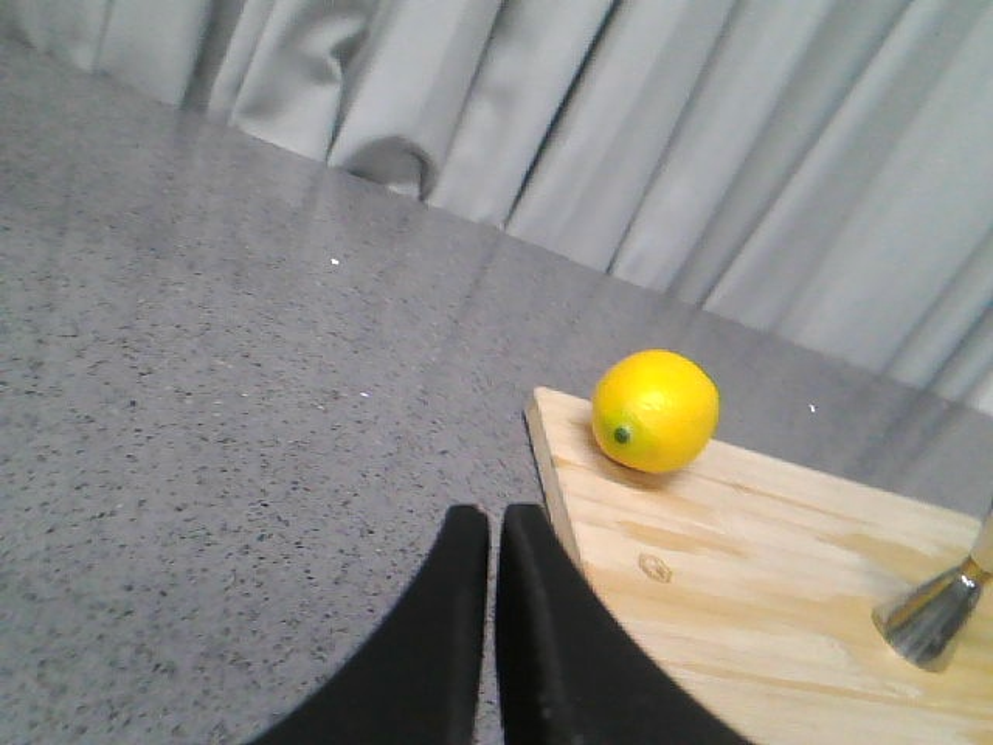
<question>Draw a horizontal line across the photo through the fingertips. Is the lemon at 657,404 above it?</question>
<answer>yes</answer>
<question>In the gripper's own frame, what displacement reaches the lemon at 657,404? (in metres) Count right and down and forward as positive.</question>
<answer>(0.086, 0.096, 0.258)</answer>
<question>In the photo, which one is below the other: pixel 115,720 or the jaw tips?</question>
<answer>pixel 115,720</answer>
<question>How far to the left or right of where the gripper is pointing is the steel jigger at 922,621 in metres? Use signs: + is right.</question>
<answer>0.214</answer>
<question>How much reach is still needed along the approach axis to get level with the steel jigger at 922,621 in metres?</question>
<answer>0.210</answer>
